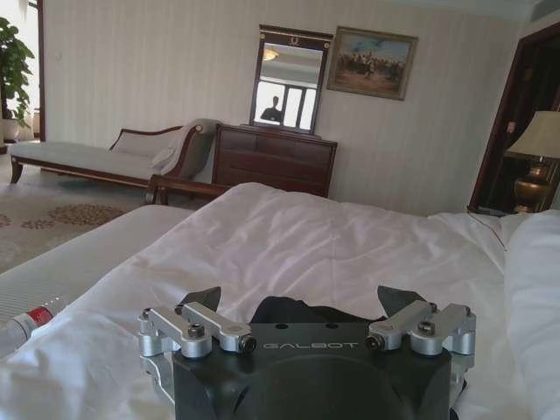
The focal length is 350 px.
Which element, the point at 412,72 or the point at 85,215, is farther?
the point at 412,72

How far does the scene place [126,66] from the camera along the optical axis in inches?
141.70

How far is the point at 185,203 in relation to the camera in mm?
3565

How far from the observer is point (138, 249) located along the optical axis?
1248 mm

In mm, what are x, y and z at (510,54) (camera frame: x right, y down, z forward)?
(2201, -1538, 3277)

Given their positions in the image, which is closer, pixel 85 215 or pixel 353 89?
pixel 85 215

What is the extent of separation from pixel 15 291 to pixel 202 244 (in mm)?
510

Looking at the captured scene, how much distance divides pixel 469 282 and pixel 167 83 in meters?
3.525

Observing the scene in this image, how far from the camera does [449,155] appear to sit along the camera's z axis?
3.547 m

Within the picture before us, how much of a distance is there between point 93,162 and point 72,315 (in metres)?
3.150

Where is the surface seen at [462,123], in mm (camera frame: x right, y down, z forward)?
(1833, -922, 3463)

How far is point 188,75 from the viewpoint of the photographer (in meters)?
3.571

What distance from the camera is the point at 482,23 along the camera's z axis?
3233 millimetres

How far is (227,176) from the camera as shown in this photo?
3322 mm

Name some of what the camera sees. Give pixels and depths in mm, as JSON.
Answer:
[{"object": "shirt", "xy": [293, 310], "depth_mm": 581}]

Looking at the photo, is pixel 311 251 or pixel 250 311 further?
pixel 311 251

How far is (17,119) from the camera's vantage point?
460.4 cm

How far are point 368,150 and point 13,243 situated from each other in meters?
3.094
